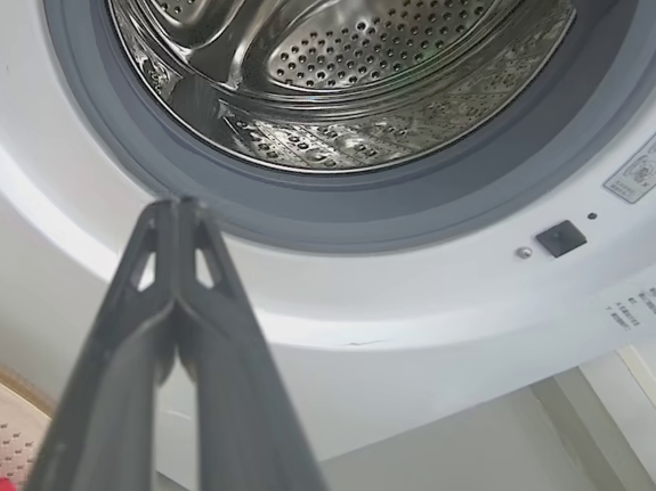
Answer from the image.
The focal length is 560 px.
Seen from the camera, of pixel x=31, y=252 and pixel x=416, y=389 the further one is pixel x=416, y=389.
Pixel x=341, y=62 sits 0.734 m from the camera.
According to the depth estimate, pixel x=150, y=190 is 0.380 m from the camera.
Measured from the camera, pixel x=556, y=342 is 0.443 m away.
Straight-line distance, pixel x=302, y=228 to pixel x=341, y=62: 0.405 m.
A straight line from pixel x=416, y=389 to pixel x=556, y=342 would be 0.106 m long.
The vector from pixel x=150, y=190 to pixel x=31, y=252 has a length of 0.109 m.
